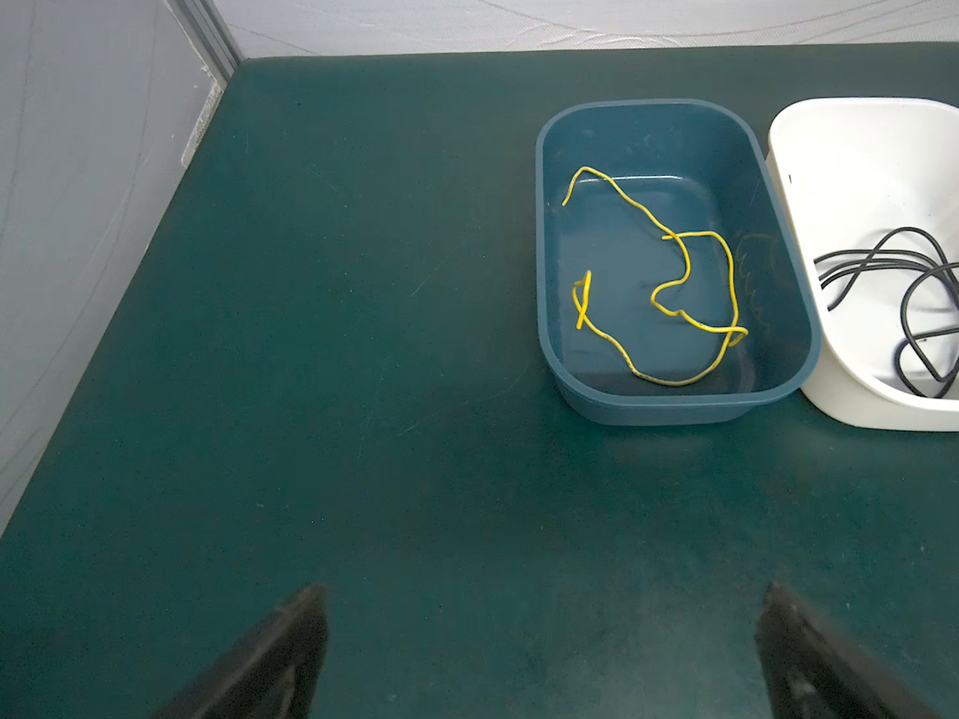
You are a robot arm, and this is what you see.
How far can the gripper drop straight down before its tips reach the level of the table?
18.1 centimetres
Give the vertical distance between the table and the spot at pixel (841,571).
0.0 centimetres
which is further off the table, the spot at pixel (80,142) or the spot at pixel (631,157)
the spot at pixel (80,142)
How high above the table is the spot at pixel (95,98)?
6.5 centimetres
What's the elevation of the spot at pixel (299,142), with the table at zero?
0.0 centimetres
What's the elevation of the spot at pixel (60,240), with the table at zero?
3.4 centimetres
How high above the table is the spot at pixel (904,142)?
3.9 centimetres
